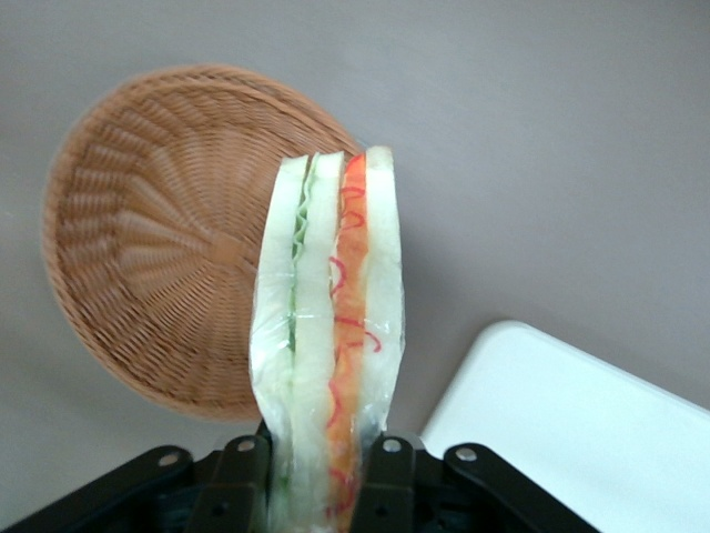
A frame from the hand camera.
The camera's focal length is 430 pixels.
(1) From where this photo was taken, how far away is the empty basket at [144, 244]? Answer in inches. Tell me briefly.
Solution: The camera is 15.6 inches from the empty basket at [144, 244].
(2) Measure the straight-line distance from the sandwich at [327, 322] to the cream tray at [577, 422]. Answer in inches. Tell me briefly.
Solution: Approximately 15.3 inches.
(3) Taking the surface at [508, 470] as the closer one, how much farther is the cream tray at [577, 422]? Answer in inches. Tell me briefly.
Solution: Depth difference is 12.3 inches.
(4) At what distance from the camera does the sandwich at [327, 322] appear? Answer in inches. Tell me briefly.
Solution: Its depth is about 5.1 inches.
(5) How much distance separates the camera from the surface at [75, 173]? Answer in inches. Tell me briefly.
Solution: Looks like 13.7 inches.
